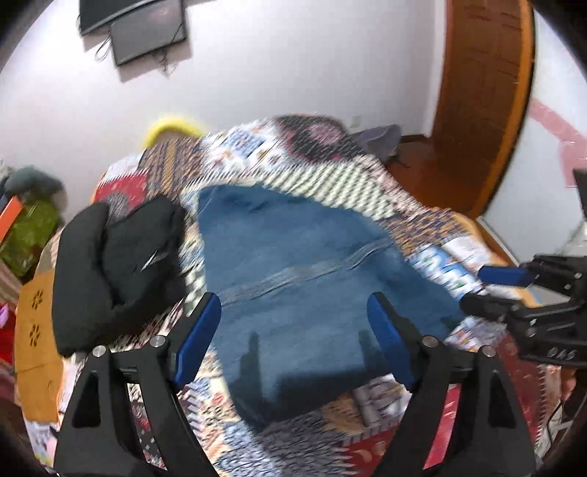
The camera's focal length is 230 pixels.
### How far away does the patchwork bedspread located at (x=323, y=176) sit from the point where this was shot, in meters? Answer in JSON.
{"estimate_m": 0.479}

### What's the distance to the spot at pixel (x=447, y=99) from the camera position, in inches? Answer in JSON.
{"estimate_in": 50.5}

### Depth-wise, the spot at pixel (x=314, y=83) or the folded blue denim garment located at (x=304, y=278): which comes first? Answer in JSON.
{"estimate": "folded blue denim garment located at (x=304, y=278)"}

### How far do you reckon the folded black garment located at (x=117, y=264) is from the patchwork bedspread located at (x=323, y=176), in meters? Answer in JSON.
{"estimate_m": 0.421}

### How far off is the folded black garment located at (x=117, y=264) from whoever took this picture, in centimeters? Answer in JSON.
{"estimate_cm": 21.3}

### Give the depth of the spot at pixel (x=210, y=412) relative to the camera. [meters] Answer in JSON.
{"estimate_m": 0.156}

